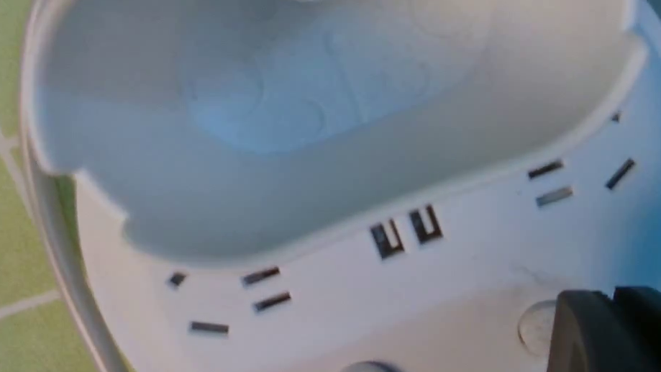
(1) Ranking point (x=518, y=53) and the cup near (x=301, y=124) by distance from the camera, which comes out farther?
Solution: cup near (x=301, y=124)
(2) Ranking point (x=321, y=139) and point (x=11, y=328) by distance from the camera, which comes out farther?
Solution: point (x=11, y=328)
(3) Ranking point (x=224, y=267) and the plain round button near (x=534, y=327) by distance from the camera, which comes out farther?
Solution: plain round button near (x=534, y=327)
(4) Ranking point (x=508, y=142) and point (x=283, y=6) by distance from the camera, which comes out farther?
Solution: point (x=283, y=6)
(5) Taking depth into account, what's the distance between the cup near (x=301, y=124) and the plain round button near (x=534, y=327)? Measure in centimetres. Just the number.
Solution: 6.7
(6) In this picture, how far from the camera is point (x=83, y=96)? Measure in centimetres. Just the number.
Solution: 8.1
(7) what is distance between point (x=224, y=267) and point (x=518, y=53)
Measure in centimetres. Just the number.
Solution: 6.6
